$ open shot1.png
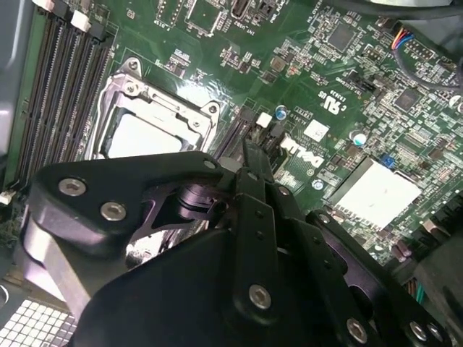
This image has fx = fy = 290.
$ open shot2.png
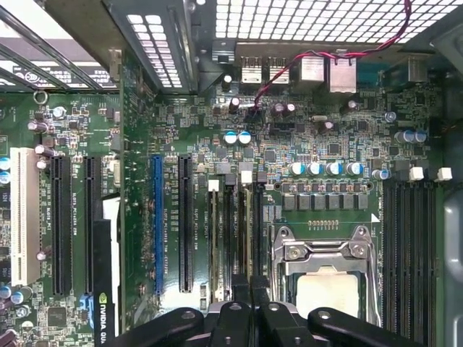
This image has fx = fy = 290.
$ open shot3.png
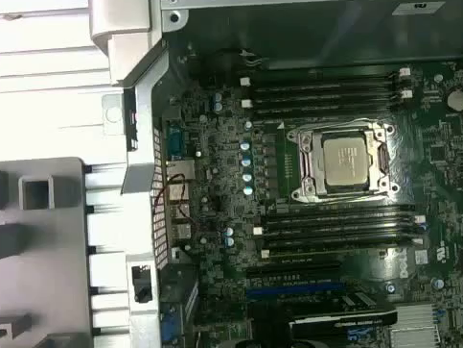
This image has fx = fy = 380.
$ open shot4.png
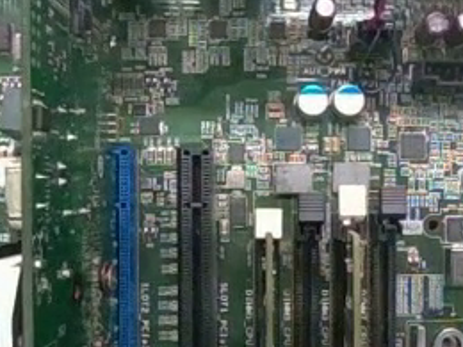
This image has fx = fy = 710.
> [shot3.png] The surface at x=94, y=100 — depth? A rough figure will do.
38 centimetres
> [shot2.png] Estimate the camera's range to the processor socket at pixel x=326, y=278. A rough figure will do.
19 centimetres
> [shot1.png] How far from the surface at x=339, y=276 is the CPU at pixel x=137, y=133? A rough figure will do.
15 centimetres
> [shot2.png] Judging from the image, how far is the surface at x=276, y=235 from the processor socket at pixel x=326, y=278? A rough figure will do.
4 centimetres
